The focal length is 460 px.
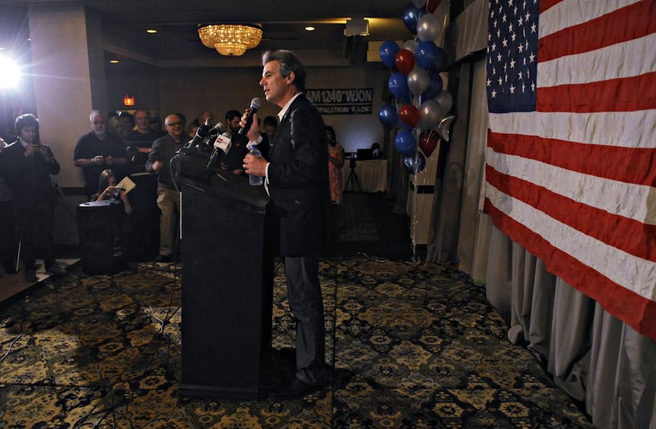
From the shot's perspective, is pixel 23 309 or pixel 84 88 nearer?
pixel 23 309

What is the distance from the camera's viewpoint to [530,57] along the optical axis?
2754 mm

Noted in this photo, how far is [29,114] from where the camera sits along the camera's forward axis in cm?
451

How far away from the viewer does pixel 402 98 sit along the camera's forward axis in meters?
4.44

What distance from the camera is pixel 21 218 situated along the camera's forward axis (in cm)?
431

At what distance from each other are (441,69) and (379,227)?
2.92 m

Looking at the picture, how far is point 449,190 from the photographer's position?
4566mm

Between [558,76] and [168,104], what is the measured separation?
1152 centimetres

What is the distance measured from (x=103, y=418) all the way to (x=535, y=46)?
9.88ft

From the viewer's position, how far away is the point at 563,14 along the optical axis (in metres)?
2.34

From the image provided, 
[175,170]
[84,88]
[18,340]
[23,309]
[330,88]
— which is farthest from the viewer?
[330,88]

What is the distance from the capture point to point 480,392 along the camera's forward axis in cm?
238

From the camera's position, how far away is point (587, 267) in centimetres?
208

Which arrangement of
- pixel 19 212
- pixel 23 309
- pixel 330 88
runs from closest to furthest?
pixel 23 309 → pixel 19 212 → pixel 330 88

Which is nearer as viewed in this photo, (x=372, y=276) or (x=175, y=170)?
(x=175, y=170)

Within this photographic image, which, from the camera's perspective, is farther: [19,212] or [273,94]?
[19,212]

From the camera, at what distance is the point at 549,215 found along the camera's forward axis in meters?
2.49

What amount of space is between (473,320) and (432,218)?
1744mm

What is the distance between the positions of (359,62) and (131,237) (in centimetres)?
764

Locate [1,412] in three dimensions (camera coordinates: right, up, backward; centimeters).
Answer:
(-157, -95, -223)

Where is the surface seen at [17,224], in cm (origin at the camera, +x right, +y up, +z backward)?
(-296, -9, -442)

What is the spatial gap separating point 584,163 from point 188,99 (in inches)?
456

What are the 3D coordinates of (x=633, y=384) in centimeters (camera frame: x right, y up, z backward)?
(121, -68, -184)
